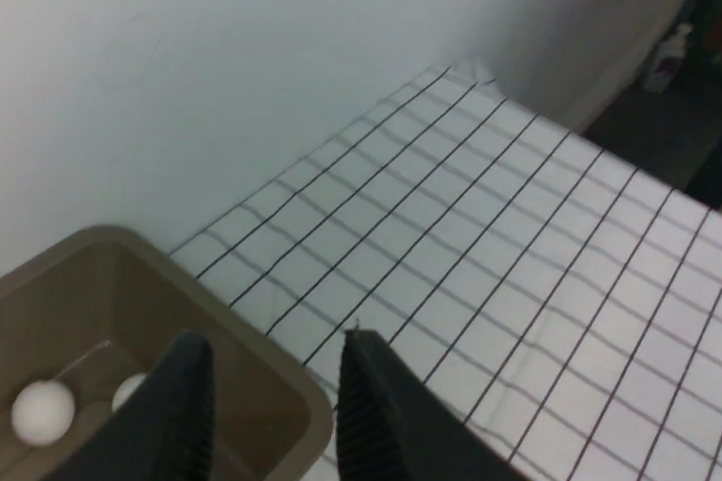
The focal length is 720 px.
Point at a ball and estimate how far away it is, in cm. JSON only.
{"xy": [44, 403], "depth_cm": 47.7}
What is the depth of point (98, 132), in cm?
46.9
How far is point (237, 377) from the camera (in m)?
0.491
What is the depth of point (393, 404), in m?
0.091
